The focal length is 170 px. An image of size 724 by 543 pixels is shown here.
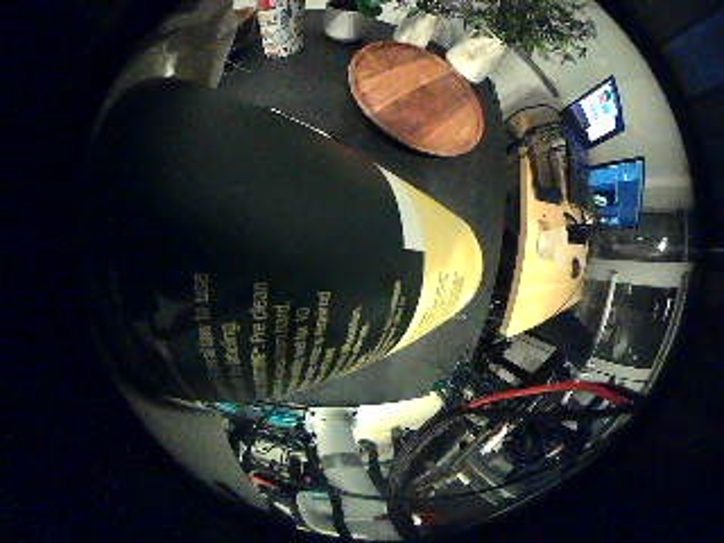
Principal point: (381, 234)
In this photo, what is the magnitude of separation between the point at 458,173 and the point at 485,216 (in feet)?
0.34

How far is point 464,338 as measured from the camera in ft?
0.98

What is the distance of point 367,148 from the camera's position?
0.24 metres

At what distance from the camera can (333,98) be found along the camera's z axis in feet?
0.76

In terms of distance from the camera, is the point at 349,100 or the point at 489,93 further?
the point at 489,93

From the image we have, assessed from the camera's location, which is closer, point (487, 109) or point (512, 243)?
point (487, 109)

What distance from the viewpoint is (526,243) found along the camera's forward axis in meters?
0.39

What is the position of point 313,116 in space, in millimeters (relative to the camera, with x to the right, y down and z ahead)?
(-116, -179, 222)

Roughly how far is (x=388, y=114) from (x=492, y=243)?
0.31 metres

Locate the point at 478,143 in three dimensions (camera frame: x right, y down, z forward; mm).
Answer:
(202, -190, 318)

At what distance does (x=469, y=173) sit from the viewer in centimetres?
30.4

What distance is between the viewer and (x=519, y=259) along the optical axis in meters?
0.40

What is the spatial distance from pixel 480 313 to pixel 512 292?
18.1 cm

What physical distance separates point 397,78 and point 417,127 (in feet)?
0.35

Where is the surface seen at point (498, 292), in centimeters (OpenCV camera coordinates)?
(70.4, 39.7, 90.0)

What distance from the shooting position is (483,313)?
31.2 cm

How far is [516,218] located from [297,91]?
1.25m

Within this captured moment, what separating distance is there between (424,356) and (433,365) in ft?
0.13

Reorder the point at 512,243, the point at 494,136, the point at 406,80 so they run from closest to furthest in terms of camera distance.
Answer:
the point at 406,80
the point at 494,136
the point at 512,243

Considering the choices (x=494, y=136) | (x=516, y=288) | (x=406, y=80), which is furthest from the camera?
(x=516, y=288)

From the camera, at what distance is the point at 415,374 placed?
0.26m

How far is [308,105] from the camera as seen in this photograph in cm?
21.8
